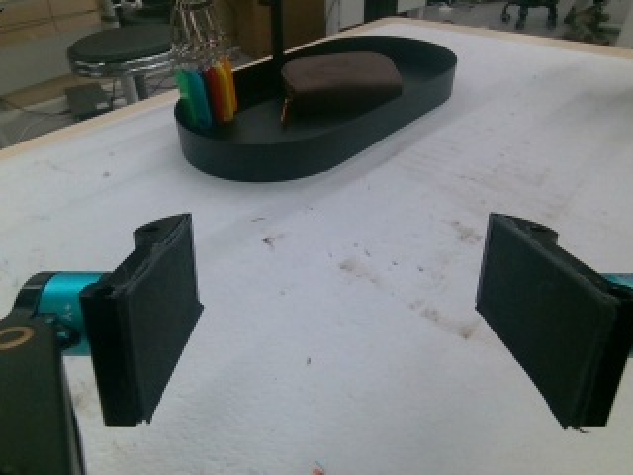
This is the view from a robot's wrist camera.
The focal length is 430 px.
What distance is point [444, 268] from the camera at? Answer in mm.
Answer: That's 234 mm.
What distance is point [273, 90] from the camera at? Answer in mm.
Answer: That's 431 mm.
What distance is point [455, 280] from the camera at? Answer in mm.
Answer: That's 226 mm.
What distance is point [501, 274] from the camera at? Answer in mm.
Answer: That's 100 mm.
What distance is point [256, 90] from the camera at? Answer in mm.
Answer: That's 419 mm.
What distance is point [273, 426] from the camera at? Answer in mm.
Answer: That's 166 mm.
